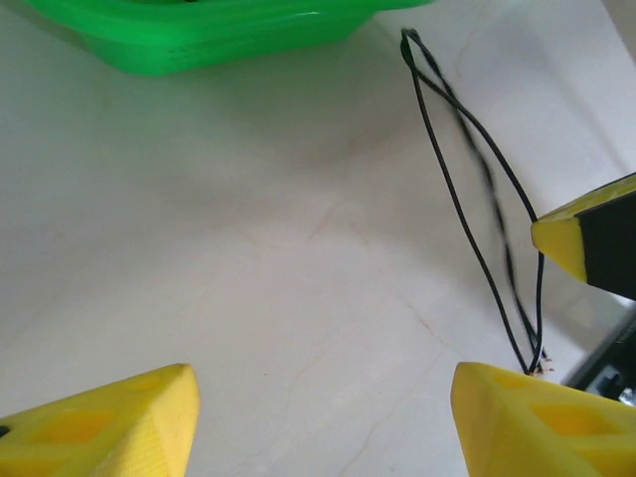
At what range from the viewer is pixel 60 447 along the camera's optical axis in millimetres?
60

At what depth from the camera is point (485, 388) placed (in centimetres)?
7.7

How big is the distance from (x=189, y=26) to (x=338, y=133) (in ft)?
0.479

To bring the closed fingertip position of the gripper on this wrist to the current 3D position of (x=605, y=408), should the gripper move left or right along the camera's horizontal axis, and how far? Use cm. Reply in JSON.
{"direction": "right", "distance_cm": 4.9}

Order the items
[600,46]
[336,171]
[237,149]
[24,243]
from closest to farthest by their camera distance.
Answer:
[24,243], [237,149], [336,171], [600,46]

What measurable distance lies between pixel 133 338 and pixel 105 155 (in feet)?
0.350

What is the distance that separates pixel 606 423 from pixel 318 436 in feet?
0.689

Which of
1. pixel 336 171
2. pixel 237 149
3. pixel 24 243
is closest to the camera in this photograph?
pixel 24 243

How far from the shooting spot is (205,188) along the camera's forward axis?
0.246 meters

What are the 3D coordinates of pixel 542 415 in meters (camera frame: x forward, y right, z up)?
(0.072, 0.042, -0.033)

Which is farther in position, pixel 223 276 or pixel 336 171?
pixel 336 171

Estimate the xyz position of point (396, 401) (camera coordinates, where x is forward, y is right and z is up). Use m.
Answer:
(0.270, 0.054, -0.114)

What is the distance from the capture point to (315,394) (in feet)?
0.821

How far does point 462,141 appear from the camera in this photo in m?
0.336

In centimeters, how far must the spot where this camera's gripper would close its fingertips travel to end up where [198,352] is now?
15.6

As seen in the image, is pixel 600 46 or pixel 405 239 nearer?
pixel 405 239

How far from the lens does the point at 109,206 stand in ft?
0.732

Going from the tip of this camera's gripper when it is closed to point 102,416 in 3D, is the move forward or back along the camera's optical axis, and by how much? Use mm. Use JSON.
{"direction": "back", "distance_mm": 20}

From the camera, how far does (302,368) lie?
250 mm

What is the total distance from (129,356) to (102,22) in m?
0.163

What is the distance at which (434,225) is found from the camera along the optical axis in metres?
0.309

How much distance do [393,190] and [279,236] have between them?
0.098 meters

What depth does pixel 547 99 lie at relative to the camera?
1.279 ft

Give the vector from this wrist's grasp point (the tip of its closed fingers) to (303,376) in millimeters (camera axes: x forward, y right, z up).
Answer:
(156, -11, -53)

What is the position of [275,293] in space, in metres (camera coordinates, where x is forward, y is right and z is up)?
(0.251, -0.027, -0.036)

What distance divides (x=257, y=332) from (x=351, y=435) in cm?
9.3
